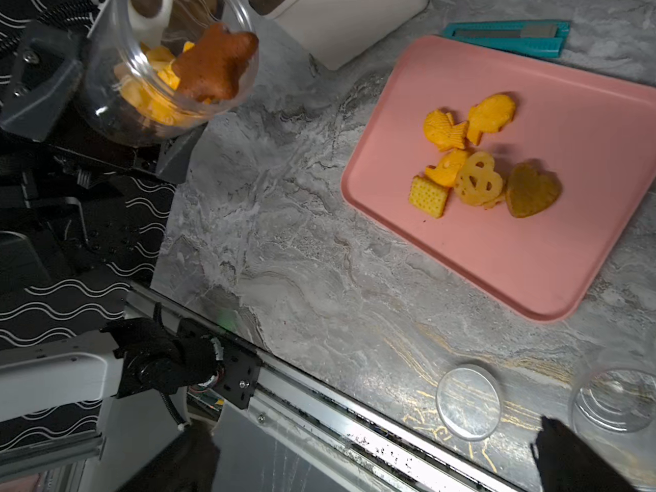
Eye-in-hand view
Question: What's the left-right separation from the fingertips to the pink tray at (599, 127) in inches? Tell me briefly.
Answer: Approximately 8.2 inches to the right.

Question: Across and up/down, how far is the teal cutter from where the TCP is pointing in inches? Answer in a sentence.
Answer: The move is 6.3 inches to the right and 4.4 inches up.

Question: Looking through the wrist camera, do I go up or down to face the pink tray head-on? Answer in a sentence.
Answer: Nudge it up.

